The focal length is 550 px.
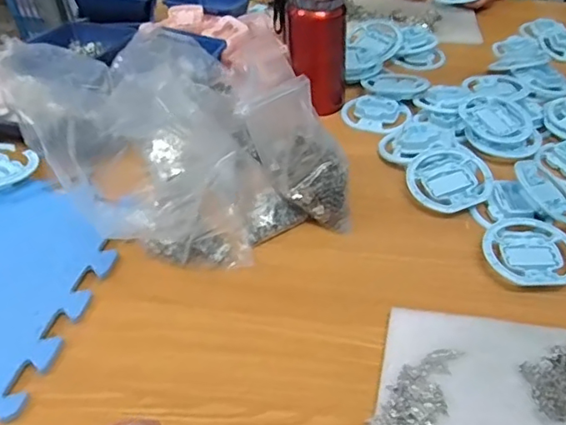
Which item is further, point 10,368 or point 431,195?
point 431,195

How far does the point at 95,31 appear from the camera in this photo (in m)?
1.000

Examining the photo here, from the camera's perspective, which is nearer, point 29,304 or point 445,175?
point 29,304

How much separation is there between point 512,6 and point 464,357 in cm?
102.7

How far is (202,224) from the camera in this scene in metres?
0.630

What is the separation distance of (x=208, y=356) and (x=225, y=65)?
459 mm

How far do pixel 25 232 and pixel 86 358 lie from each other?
0.182 m

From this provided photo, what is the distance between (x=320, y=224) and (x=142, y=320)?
8.43 inches

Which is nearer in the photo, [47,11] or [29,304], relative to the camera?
[29,304]

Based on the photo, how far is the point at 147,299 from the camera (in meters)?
0.585

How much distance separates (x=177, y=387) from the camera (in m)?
0.502

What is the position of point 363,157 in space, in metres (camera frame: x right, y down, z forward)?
(0.114, -0.076, 0.754)

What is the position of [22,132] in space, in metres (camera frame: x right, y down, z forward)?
(-0.309, -0.097, 0.744)

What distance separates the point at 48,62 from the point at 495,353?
0.675m

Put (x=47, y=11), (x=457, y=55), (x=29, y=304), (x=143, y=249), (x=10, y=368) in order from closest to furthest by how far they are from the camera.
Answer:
(x=10, y=368)
(x=29, y=304)
(x=143, y=249)
(x=47, y=11)
(x=457, y=55)

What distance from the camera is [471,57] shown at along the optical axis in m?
1.089

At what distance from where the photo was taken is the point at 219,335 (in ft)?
1.780

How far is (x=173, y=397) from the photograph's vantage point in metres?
0.495

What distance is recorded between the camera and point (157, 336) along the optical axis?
21.62 inches

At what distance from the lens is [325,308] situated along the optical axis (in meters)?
0.555

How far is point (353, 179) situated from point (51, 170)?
361mm

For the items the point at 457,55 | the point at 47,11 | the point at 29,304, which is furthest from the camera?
the point at 457,55

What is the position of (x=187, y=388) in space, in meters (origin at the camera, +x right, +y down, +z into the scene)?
(-0.078, 0.152, 0.500)
